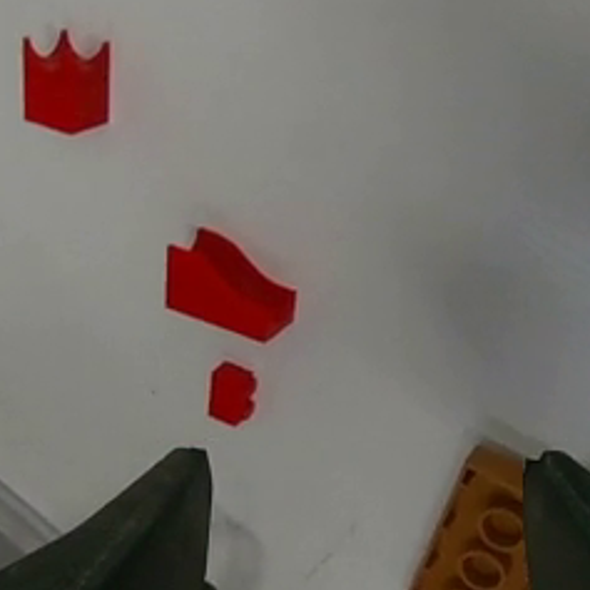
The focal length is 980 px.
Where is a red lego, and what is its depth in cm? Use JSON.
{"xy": [68, 85], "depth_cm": 25.8}
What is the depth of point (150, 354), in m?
0.296
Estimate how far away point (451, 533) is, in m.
0.265
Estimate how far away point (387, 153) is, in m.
0.236
